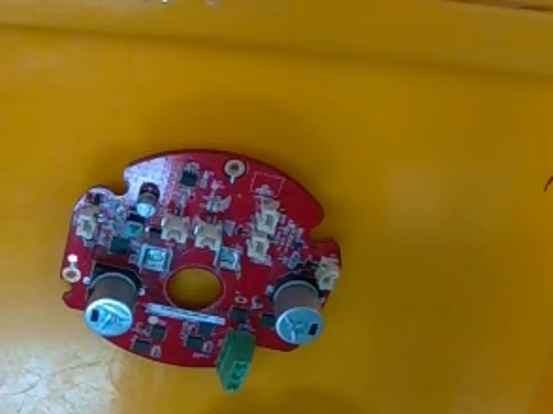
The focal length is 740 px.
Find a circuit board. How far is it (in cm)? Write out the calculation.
Pixel: (252, 230)
Opposite edges: (63, 258), (339, 258)
Size in pixels = 339 − 63 = 276 px
Actual size ≈ 9.3 cm
Distance from the camera = focal length × actual size ÷ size in pixels = 740 × 9.3 ÷ 276 = 24.9 cm
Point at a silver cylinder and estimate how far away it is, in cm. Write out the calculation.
Pixel: (111, 302)
Opposite edges: (105, 337), (115, 274)
Size in pixels = √((115 − 105)² + (337 − 274)²) = 64 px
Actual size ≈ 2.1 cm
Distance from the camera = focal length × actual size ÷ size in pixels = 740 × 2.1 ÷ 64 = 24.3 cm
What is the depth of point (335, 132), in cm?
24.4
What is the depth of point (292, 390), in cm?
28.3
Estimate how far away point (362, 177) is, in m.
0.251
